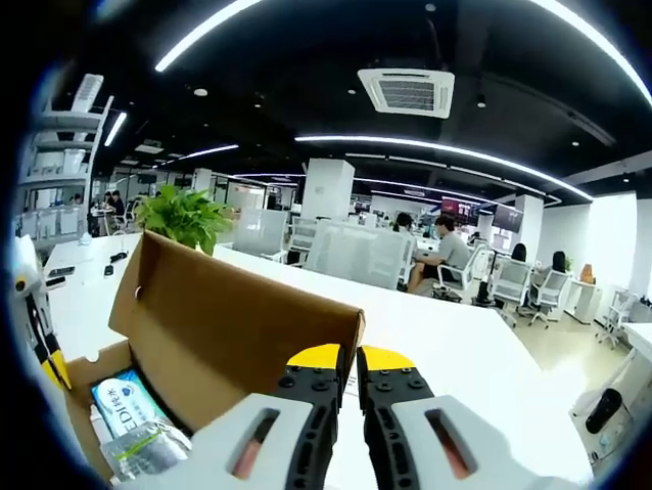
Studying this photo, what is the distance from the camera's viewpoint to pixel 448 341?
479mm

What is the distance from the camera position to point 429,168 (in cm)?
472.5

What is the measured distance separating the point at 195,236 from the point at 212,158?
217.19 inches

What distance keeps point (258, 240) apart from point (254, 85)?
2.215m

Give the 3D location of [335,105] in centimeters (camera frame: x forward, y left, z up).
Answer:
(270.4, -10.5, 205.8)

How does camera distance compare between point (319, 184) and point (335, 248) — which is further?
point (319, 184)

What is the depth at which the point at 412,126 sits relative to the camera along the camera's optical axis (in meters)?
2.850

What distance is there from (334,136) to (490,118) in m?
2.835

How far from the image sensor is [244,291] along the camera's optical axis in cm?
16.0

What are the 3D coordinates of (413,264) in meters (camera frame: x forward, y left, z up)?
(2.501, -1.077, -0.239)

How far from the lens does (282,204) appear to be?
528.1 centimetres

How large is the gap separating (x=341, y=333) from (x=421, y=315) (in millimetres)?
630

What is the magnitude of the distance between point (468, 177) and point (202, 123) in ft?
20.519

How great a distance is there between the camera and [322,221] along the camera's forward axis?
3.708ft

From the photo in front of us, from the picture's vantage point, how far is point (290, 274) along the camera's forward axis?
927 millimetres

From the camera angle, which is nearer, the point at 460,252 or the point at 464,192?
the point at 460,252

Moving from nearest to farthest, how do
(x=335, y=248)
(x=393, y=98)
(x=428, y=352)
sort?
1. (x=428, y=352)
2. (x=335, y=248)
3. (x=393, y=98)

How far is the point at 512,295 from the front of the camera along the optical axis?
1.902 meters

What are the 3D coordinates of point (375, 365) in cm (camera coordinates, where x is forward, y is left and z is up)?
(8.1, -2.1, -5.2)

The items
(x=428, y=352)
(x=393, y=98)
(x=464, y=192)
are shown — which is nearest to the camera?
(x=428, y=352)

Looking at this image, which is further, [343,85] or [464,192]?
[464,192]

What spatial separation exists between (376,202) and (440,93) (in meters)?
3.447

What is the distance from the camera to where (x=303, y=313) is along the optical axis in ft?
0.444
